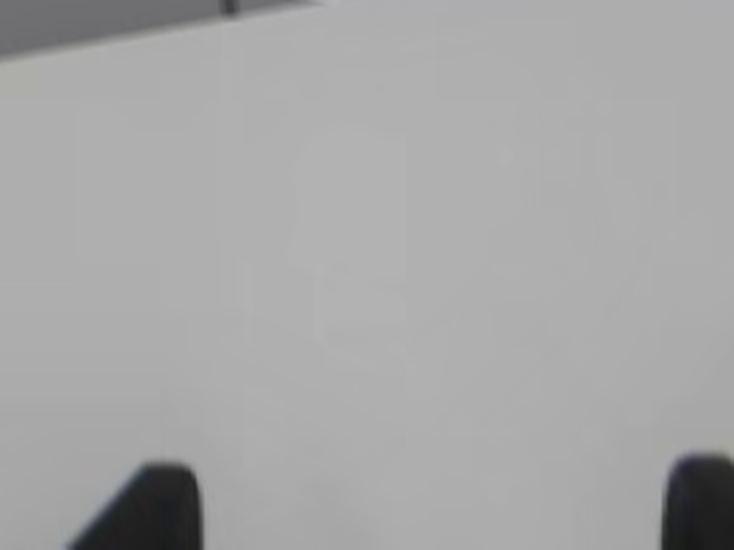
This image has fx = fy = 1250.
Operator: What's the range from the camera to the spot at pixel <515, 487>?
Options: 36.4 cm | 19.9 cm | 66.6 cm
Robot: 36.4 cm
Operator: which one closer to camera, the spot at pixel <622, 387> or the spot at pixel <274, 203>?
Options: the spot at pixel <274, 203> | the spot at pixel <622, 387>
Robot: the spot at pixel <622, 387>
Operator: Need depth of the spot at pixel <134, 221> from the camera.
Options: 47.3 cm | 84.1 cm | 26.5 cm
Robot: 47.3 cm
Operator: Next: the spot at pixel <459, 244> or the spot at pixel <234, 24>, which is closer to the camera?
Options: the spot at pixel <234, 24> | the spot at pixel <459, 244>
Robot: the spot at pixel <459, 244>
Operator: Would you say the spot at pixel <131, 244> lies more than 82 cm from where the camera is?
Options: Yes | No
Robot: No
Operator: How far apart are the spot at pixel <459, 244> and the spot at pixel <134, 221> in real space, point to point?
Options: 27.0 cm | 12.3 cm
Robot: 12.3 cm
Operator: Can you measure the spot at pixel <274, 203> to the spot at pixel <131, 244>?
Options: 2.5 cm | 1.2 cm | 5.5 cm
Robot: 5.5 cm
